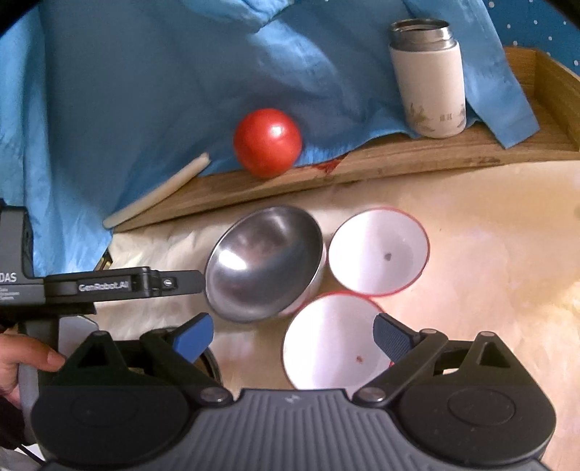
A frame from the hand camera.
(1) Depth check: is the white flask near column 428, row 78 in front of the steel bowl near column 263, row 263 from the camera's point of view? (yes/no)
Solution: Yes.
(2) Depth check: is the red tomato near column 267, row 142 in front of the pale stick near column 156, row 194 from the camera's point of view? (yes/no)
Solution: Yes.
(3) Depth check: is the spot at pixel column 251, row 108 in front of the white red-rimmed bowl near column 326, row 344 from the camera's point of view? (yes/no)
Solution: No.
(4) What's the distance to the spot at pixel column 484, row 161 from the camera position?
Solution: 7.4in.
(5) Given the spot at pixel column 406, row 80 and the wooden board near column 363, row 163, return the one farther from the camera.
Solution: The wooden board near column 363, row 163.
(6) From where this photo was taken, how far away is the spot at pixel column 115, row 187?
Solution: 14.2in.
